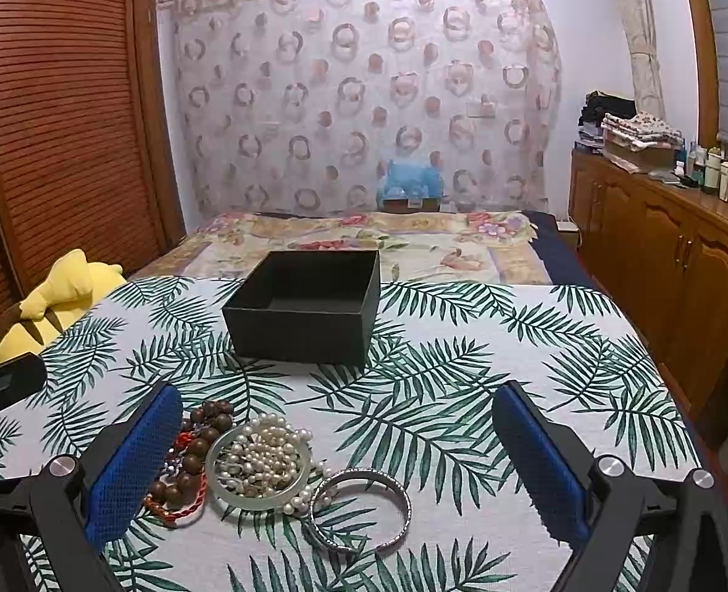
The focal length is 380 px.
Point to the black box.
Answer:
[306, 305]

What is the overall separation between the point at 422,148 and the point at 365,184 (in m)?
0.398

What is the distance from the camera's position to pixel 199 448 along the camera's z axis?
22.9cm

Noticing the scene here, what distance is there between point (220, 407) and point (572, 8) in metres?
2.488

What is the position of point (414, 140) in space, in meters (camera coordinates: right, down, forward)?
(0.296, -0.883, 2.041)

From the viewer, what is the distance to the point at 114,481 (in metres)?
0.064

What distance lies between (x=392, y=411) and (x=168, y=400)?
0.212 m

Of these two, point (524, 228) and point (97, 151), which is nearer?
point (97, 151)

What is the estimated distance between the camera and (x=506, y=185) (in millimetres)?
2045

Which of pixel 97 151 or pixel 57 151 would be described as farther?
pixel 97 151

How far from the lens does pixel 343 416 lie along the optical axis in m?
0.284

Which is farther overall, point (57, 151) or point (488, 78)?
point (488, 78)

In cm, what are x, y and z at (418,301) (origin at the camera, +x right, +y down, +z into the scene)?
(6.1, 0.6, 42.3)

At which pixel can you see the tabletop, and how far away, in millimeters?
(464, 376), 314 millimeters

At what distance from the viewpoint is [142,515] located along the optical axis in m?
0.197

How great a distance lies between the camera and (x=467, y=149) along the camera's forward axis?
2.005 m

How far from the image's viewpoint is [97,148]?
0.970m

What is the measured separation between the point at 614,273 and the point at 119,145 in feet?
7.188

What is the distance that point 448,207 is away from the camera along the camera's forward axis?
2159 millimetres
